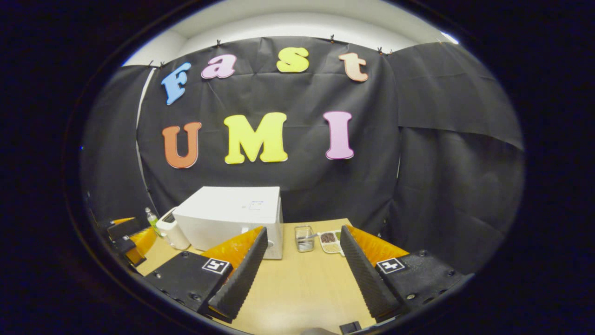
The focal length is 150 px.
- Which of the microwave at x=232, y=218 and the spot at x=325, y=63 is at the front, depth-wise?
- Pretty sure it's the microwave at x=232, y=218.
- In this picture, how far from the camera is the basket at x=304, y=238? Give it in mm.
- Looks like 601 millimeters.
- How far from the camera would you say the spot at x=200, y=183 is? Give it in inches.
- Maybe 28.9 inches.
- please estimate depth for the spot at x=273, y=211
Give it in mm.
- Looks like 496 millimeters.
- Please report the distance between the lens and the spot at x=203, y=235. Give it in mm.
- About 431 millimeters from the camera.
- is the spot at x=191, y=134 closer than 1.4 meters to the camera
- yes
